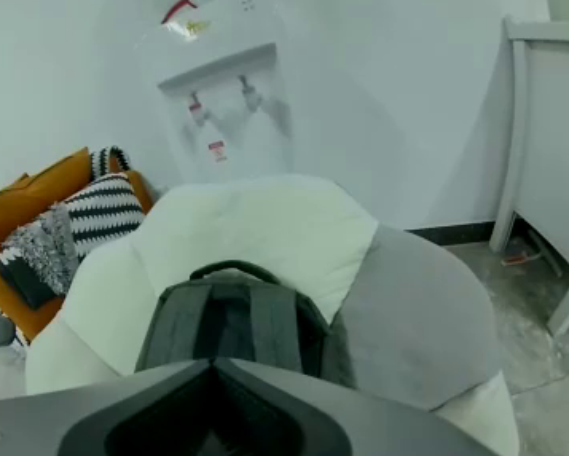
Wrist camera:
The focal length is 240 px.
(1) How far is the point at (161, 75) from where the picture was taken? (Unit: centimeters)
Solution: 39.6 cm
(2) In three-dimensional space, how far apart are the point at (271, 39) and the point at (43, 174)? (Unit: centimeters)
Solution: 73.0 cm
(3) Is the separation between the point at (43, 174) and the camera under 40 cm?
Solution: nope
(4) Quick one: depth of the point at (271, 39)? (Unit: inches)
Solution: 14.7 in
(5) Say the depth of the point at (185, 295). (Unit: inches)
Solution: 13.7 in
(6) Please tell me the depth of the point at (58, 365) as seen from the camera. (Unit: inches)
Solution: 12.0 in
